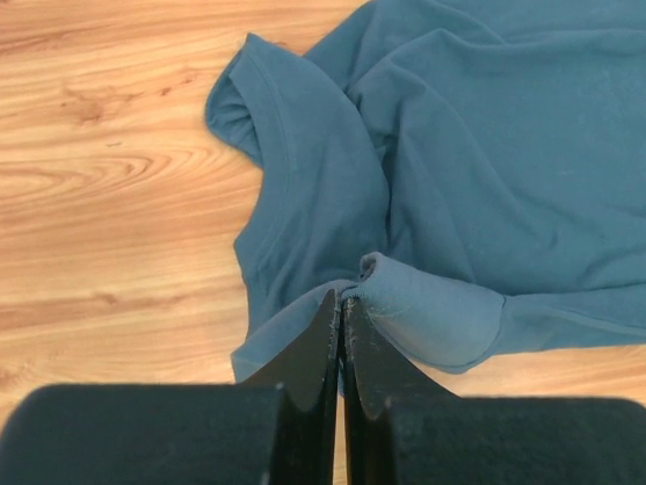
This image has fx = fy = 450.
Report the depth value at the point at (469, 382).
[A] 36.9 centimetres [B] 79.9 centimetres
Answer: [A]
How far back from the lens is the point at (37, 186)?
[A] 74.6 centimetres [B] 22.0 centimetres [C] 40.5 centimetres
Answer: [C]
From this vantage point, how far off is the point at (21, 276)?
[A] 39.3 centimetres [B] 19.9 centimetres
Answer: [A]
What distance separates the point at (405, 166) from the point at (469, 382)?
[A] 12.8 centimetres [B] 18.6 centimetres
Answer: [B]
